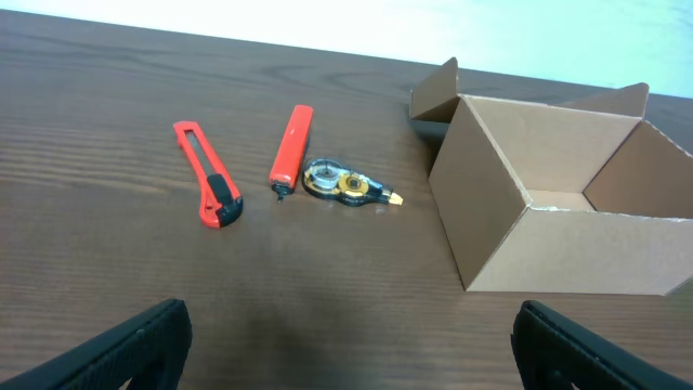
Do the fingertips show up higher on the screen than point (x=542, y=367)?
Yes.
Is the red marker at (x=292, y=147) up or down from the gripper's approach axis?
In the end effector's frame, the vertical direction toward the red marker at (x=292, y=147) is down.
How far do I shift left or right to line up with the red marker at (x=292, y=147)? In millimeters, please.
51 millimeters to the left, more or less.
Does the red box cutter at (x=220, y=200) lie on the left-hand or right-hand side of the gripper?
Should be left.
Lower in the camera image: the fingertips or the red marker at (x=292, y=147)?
In the camera image, the fingertips appear lower than the red marker at (x=292, y=147).
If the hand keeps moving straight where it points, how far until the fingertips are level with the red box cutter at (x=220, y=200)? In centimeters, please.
Around 18.5 centimeters to go.
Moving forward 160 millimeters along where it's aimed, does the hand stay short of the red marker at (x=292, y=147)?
Yes
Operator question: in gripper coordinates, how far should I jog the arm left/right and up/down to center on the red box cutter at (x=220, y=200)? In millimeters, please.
Shift 105 millimeters to the left and 58 millimeters down.
